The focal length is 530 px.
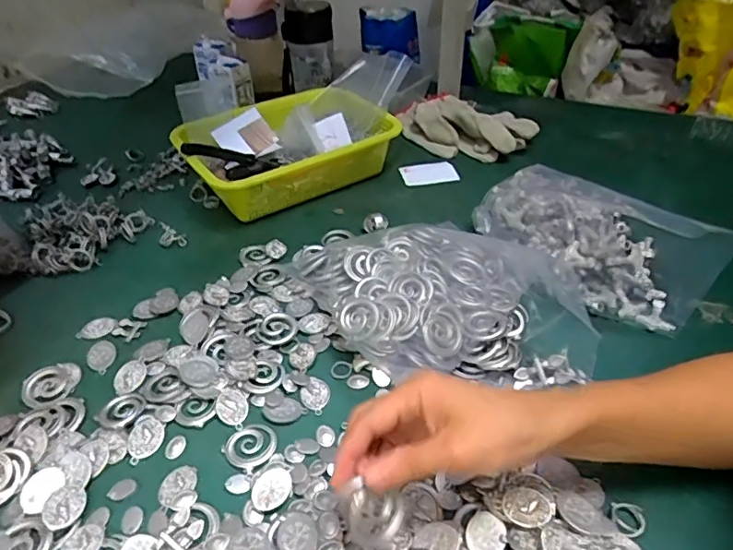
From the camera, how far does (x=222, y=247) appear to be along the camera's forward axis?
2.068ft

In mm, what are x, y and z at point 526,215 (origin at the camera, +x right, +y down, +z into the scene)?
(170, -63, 563)

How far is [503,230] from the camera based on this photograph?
572 millimetres

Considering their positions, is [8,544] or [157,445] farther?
[157,445]

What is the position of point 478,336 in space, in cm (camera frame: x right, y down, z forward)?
(9.6, 5.3, 45.8)

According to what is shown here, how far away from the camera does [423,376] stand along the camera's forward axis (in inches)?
12.23

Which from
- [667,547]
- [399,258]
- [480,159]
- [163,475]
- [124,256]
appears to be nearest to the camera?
[667,547]

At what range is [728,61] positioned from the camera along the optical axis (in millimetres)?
1492

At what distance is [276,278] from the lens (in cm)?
57.3

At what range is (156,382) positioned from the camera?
0.466 metres

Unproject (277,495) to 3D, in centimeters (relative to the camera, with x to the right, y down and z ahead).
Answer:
(-6.3, 15.8, 38.2)

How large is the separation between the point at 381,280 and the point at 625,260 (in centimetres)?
24.3

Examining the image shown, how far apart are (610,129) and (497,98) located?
196 millimetres

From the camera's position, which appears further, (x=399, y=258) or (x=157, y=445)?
(x=399, y=258)

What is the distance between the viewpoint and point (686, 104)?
1.596 metres

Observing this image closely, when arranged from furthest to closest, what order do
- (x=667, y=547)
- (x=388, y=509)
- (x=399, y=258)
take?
(x=399, y=258) > (x=667, y=547) > (x=388, y=509)

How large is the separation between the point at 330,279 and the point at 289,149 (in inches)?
10.82

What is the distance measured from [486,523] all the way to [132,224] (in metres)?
0.522

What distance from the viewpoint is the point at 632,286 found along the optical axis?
519mm

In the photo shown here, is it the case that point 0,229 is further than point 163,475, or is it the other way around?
point 0,229

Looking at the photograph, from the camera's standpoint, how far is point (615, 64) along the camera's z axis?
162.6 cm

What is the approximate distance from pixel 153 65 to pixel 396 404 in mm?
951

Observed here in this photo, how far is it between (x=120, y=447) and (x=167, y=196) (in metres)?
0.397
